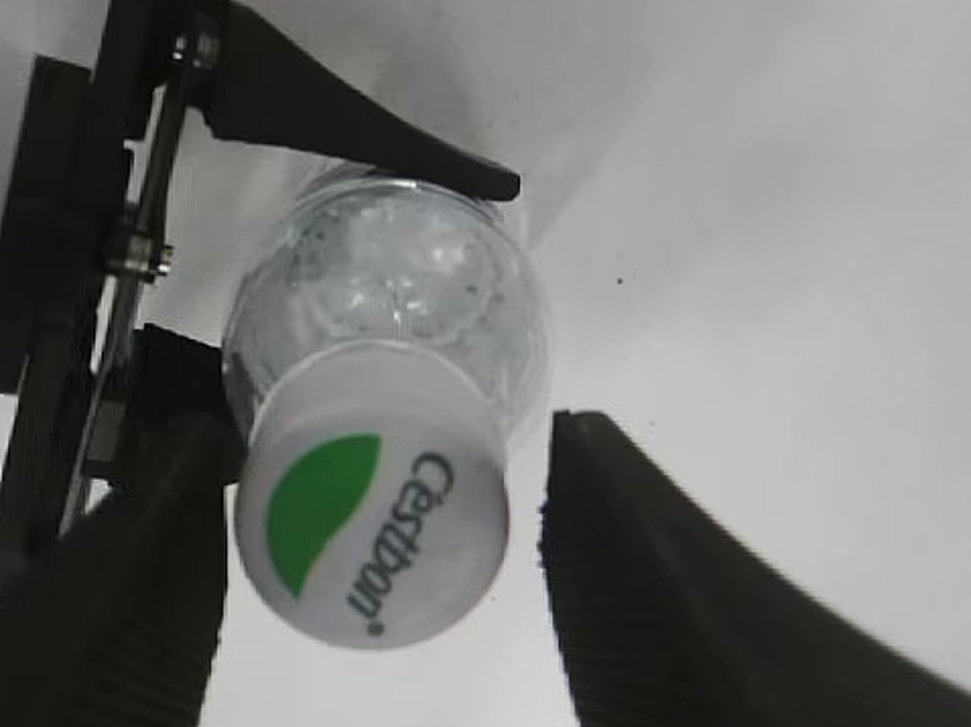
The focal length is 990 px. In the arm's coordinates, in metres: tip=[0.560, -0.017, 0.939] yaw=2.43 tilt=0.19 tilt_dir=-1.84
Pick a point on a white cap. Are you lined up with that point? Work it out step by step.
White cap: at (370, 520)
Where the gripper would land: (389, 490)
Error right in the picture: about -0.001 m
Error up in the picture: about 0.002 m
Picture right, in the arm's axes = (cos(yaw), sin(yaw)) = (cos(2.43), sin(2.43)) = (-0.757, 0.653)
Picture up, in the arm's axes = (-sin(yaw), cos(yaw)) = (-0.653, -0.757)
Move = error right * picture right + error up * picture up = -0.001 * (-0.757, 0.653) + 0.002 * (-0.653, -0.757) = (-0.001, -0.002) m
New position = tip + move = (0.560, -0.017) + (-0.001, -0.002) = (0.559, -0.019) m
Distance to move = sqrt((-0.001)^2 + (-0.002)^2) = 0.002 m
Lined up (within 0.02 m)? 0.002 < 0.02, so yes
